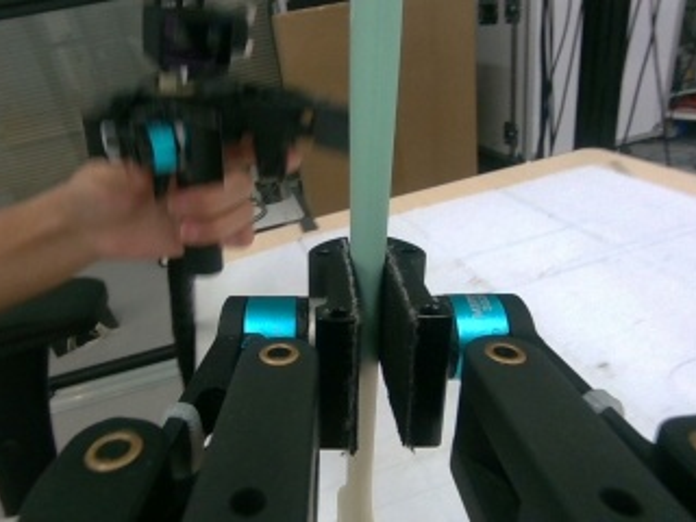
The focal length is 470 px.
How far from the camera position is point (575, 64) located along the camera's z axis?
138.5 centimetres

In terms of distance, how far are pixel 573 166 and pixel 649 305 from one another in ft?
1.05

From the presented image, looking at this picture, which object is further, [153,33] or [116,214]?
[116,214]

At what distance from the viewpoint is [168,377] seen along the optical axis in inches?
51.38

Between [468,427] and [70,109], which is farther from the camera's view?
[70,109]

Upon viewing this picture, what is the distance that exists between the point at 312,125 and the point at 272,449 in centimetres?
20.3

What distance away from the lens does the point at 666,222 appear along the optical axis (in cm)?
45.9

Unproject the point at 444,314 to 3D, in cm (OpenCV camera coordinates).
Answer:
(1.5, 0.8, 7.6)

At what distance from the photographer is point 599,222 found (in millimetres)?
479

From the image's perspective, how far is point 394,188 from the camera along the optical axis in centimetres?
210.8

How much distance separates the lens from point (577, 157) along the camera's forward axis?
66.3 cm

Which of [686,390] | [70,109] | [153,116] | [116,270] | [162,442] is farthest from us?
[70,109]

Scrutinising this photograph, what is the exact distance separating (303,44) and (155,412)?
1382 millimetres

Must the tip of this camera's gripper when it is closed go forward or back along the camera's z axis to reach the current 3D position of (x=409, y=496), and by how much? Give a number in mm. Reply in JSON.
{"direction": "forward", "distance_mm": 133}

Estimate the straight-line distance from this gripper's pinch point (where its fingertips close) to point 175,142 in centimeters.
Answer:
10.9

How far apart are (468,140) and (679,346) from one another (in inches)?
76.99

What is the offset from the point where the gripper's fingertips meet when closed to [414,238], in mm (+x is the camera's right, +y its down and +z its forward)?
(69, -31, 395)

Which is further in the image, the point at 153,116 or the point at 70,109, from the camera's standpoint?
the point at 70,109

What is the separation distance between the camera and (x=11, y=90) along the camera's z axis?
216.2cm

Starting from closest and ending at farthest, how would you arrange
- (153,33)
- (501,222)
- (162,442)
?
(162,442), (153,33), (501,222)

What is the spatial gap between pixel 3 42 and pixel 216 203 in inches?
100.64

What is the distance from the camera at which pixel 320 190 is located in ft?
6.67

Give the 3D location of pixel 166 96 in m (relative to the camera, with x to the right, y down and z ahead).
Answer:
(-0.092, -0.083, 0.231)

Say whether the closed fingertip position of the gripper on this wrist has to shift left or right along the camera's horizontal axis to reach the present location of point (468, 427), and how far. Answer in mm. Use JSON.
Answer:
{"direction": "right", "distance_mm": 18}

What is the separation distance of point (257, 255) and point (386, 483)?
32.5cm

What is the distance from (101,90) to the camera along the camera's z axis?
2.29 metres

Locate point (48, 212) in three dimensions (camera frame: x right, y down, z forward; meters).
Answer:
(-0.209, -0.034, 0.315)
